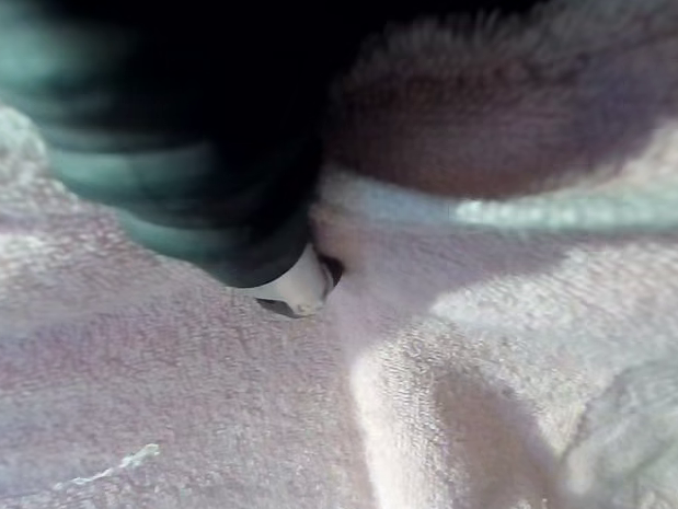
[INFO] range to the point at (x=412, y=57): 8 cm
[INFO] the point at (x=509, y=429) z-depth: 11 cm
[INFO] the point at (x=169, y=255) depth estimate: 6 cm
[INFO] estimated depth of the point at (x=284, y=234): 7 cm
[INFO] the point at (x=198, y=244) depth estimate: 6 cm
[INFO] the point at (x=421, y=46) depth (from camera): 8 cm
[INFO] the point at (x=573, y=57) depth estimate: 9 cm
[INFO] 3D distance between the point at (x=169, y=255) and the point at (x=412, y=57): 7 cm
